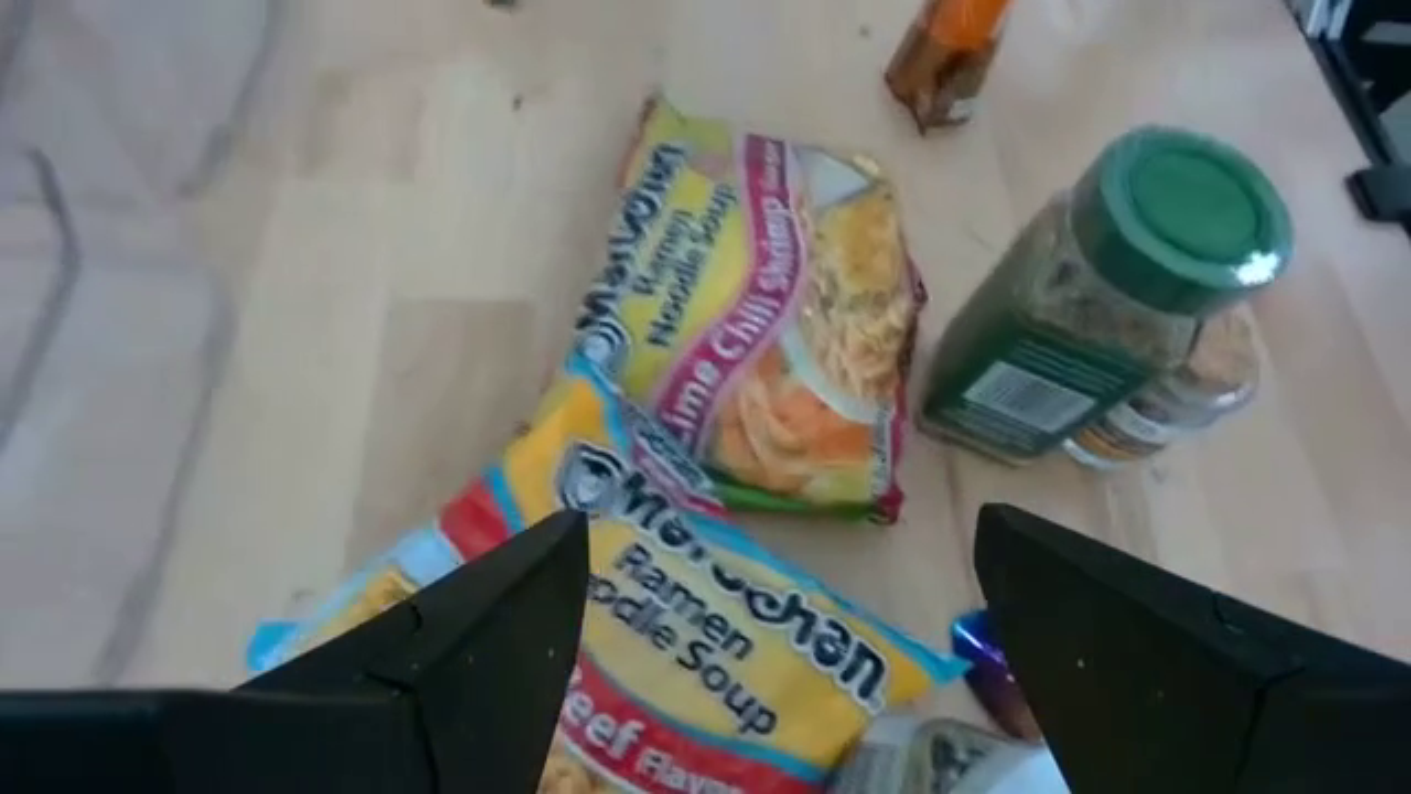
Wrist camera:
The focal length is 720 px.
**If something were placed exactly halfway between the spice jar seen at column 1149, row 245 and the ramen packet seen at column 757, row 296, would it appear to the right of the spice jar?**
No

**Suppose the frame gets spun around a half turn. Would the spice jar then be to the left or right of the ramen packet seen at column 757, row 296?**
Left

